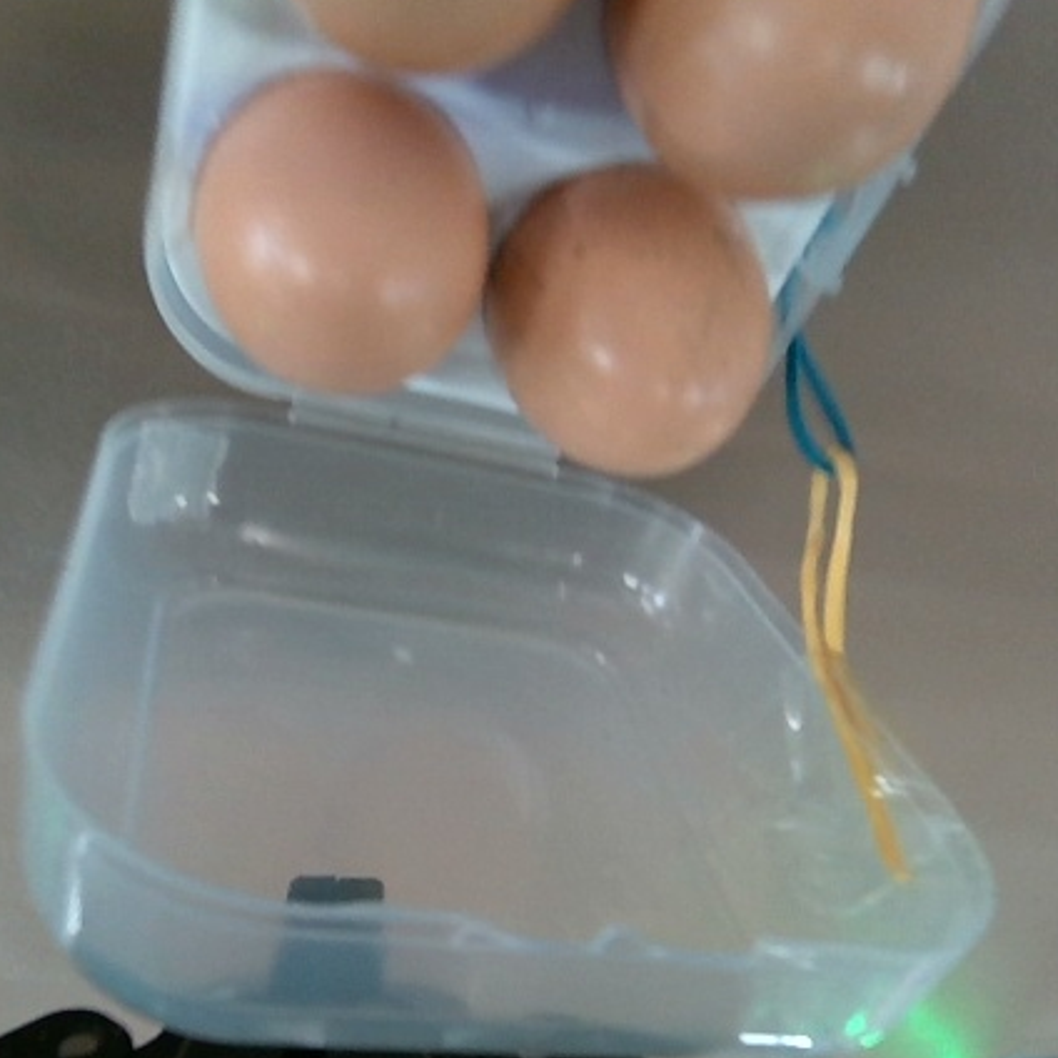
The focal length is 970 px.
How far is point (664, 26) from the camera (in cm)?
12.0
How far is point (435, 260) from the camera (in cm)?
13.1
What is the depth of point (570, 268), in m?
0.141
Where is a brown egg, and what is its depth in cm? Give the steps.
Location: (772, 76)
Opposite edges: (620, 79), (956, 79)
Span in pixels = 956 − 620 = 336 px
Real span ≈ 4.2 cm
Depth = focal length × real span / span in pixels = 970 × 4.2 / 336 = 12.1 cm
